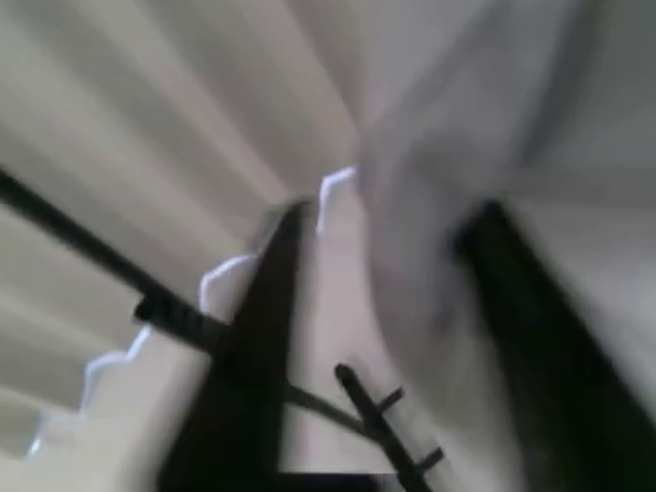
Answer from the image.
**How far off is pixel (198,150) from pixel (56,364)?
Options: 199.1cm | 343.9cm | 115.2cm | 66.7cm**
66.7cm

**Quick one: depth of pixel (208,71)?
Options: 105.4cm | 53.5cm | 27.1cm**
105.4cm

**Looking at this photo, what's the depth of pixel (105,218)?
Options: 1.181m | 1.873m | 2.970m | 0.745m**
1.181m

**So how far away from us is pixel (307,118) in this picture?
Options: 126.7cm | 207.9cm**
126.7cm

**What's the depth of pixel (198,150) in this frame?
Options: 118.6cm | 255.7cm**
118.6cm

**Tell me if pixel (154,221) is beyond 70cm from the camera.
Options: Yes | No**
Yes

